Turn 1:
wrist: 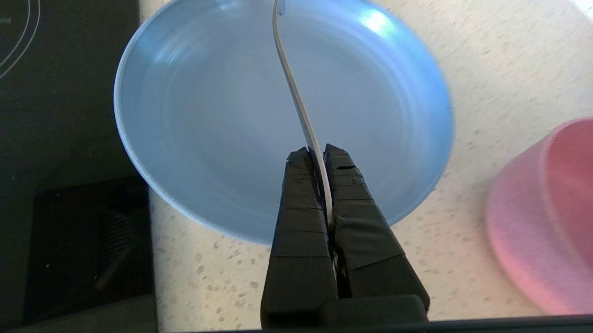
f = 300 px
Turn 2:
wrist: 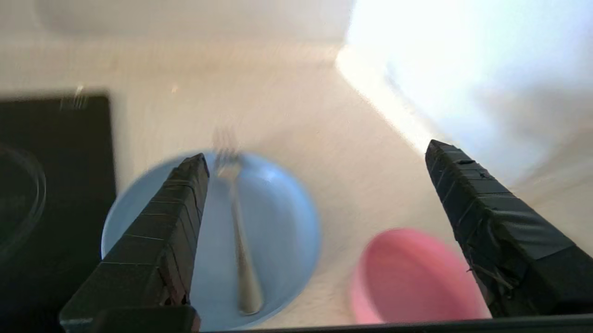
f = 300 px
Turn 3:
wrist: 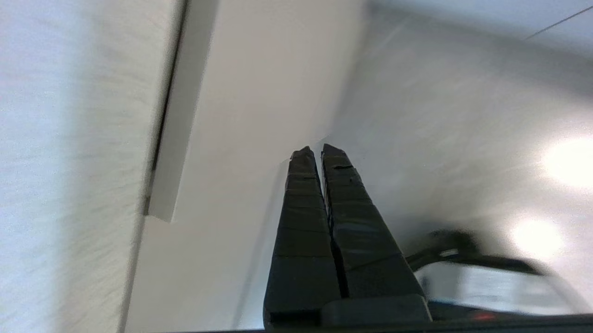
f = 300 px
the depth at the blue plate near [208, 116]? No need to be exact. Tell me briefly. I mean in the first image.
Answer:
19 cm.
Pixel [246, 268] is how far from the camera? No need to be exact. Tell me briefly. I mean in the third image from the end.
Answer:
Roughly 16 cm.
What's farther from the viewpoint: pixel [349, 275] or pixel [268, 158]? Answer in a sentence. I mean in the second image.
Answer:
Pixel [268, 158] is further away.
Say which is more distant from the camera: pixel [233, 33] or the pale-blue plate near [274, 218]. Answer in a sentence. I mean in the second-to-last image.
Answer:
That would be pixel [233, 33].
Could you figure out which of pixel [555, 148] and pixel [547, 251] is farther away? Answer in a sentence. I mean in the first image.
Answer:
I'd go with pixel [555, 148].
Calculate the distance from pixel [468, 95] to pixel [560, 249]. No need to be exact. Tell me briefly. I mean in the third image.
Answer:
Best guess: 50 cm.
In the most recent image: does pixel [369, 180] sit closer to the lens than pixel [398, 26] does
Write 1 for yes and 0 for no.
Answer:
0
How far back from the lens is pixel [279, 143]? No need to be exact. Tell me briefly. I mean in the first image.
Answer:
Looks like 19 cm.
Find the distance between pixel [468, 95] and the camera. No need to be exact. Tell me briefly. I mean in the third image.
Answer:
Maybe 79 cm.
